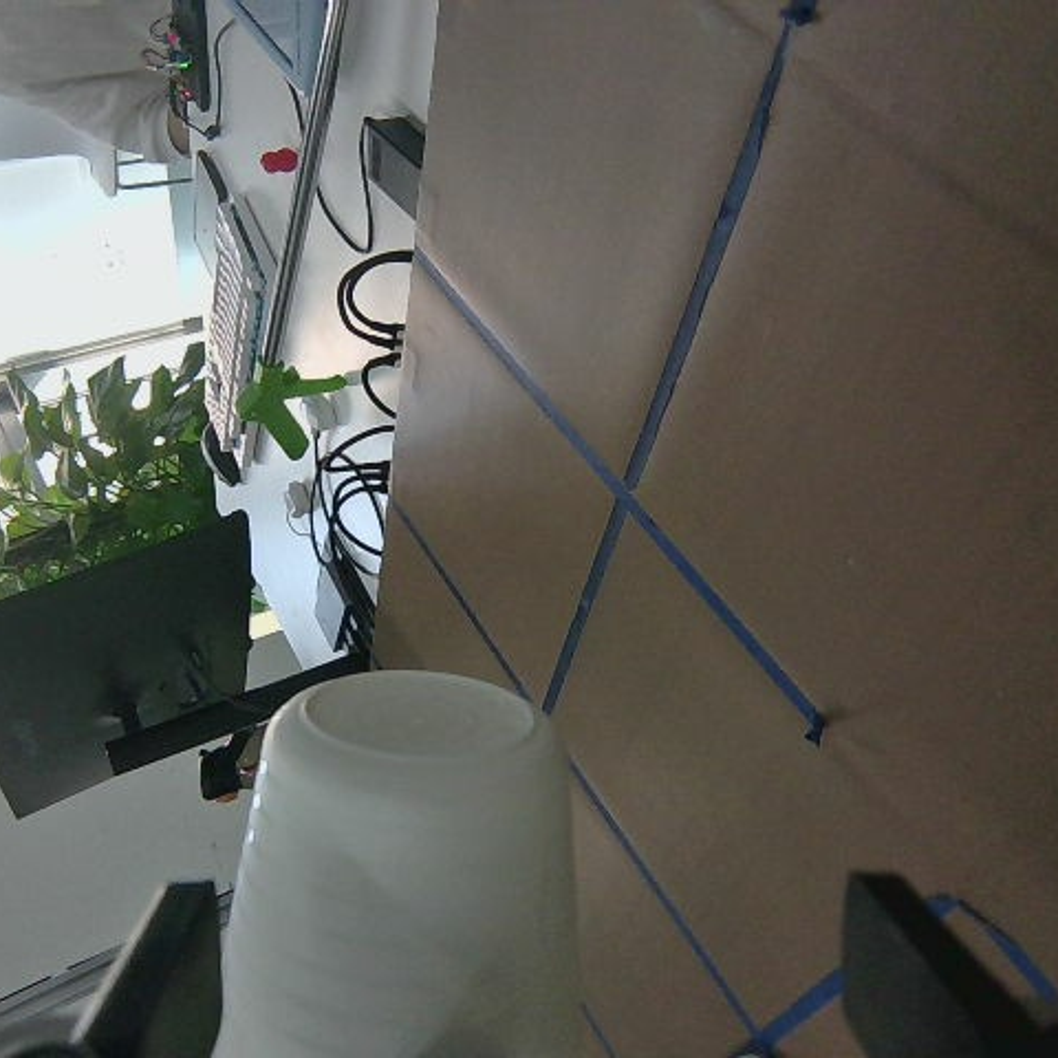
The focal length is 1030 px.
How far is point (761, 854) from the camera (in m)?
0.55
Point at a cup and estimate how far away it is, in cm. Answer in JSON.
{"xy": [402, 862], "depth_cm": 16.6}
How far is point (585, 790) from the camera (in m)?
0.71
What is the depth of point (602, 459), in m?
0.56
